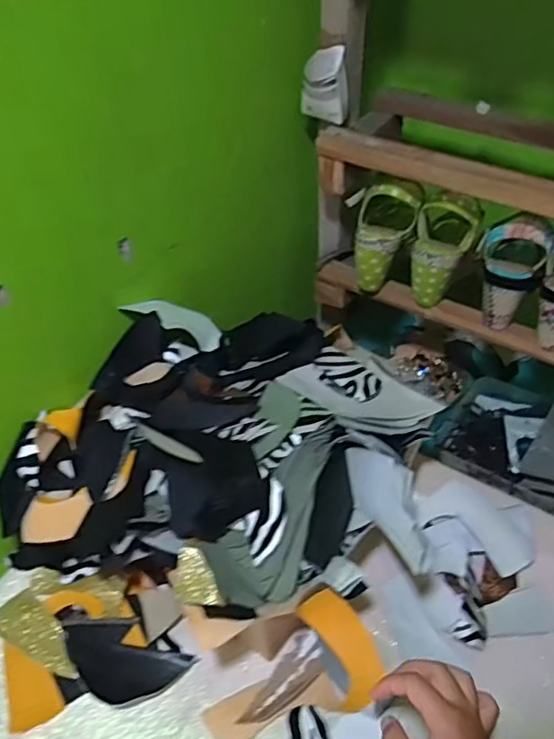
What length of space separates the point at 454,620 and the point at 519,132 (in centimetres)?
65.2

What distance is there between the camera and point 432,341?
3.646ft

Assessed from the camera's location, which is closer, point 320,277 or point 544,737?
point 544,737

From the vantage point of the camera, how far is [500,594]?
2.089ft

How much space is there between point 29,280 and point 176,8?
0.302 m

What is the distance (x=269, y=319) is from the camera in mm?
704

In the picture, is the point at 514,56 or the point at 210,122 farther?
the point at 514,56

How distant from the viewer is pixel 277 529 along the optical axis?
1.773 feet

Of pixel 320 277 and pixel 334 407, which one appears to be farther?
pixel 320 277

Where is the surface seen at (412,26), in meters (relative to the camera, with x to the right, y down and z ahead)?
(0.214, -0.535, 0.972)

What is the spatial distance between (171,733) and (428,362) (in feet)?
2.255

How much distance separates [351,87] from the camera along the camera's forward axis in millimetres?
818

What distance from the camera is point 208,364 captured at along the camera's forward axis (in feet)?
2.159

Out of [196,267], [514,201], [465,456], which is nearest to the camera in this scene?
[514,201]

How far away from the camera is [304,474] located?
1.823 feet

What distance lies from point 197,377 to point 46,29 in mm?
318

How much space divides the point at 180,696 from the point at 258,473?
0.250 meters

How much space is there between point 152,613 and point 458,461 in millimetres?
489

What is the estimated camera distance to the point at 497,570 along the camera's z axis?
2.136 ft

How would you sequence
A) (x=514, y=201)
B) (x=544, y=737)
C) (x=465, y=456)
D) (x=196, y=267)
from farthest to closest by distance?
(x=465, y=456) → (x=196, y=267) → (x=514, y=201) → (x=544, y=737)

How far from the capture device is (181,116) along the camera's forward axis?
684 mm

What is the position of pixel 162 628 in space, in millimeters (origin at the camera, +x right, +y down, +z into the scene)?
(-120, 273, 618)

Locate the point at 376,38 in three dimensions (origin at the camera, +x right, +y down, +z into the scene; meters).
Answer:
(0.163, -0.535, 1.006)
